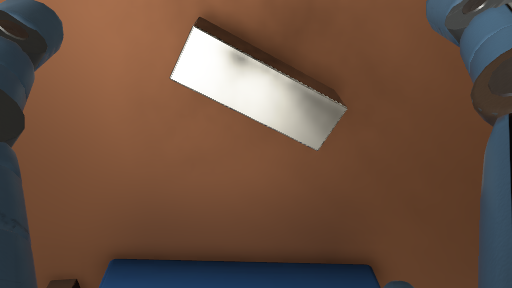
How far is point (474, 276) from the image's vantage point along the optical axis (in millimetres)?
495

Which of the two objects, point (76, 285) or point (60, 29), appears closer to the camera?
point (60, 29)

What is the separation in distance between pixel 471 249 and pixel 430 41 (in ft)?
0.962

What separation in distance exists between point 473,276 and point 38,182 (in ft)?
1.862

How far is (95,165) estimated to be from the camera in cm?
38.9

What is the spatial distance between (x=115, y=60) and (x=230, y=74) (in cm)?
12.0

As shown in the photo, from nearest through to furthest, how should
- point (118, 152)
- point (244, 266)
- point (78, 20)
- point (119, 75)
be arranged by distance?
point (78, 20) → point (119, 75) → point (118, 152) → point (244, 266)

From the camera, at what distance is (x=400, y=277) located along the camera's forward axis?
48.9 centimetres

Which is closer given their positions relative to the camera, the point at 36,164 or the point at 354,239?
the point at 36,164

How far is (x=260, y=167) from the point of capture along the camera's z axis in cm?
39.9

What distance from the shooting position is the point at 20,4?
0.389 ft

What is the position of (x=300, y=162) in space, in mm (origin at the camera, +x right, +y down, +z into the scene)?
(50, 21, 398)

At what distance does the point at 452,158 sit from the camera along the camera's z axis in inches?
15.94

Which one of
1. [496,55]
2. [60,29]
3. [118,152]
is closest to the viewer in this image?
[496,55]

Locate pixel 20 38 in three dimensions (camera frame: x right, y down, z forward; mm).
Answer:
(-69, -31, 104)

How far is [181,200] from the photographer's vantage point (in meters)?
0.415

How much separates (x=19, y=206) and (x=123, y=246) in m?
0.409

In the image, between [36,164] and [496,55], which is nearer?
[496,55]

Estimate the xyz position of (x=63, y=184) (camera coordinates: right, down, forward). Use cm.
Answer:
(-21.4, 4.5, 39.8)

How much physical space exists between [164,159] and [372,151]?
22.9cm

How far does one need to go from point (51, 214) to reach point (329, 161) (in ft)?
1.070

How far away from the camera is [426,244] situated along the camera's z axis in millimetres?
463

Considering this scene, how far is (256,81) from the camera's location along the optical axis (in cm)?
30.2
